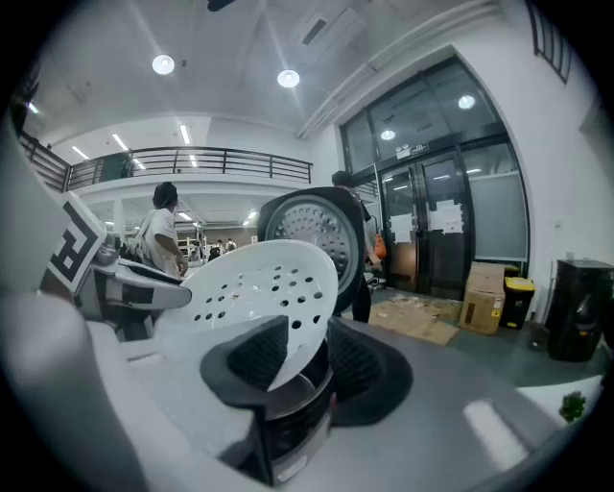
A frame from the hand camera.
Query: Which is closer: the point at <389, 273>, the tray located at <254, 288>?
Result: tray located at <254, 288>
Query: distance camera the point at <289, 147>
Give it in centimetres.
Result: 402
Query: Find the distance between the point at <225, 180> and the camera. Give it in centimetres.
Result: 292
